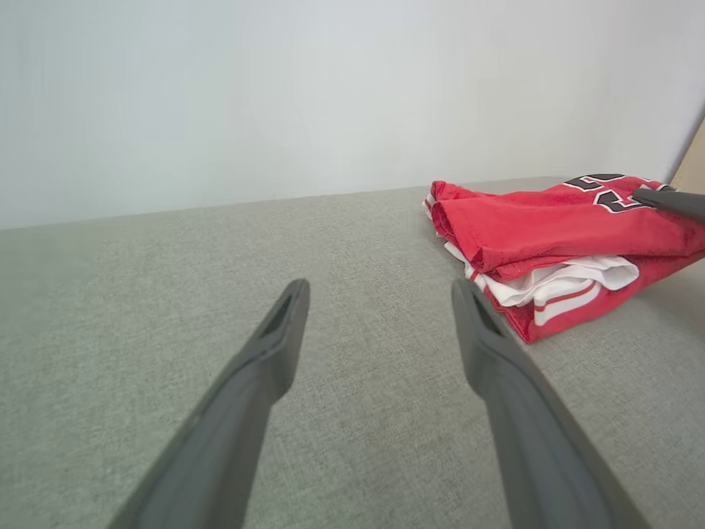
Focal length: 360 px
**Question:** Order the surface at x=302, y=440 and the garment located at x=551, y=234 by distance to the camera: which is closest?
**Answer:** the surface at x=302, y=440

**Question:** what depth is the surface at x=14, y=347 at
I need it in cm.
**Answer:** 19.0 centimetres

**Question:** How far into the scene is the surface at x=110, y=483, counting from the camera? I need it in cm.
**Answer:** 13.9 centimetres

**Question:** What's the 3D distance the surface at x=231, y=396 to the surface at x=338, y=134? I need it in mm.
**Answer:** 534 millimetres

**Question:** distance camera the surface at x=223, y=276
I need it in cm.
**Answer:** 25.2 centimetres

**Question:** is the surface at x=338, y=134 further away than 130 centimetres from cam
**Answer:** nope

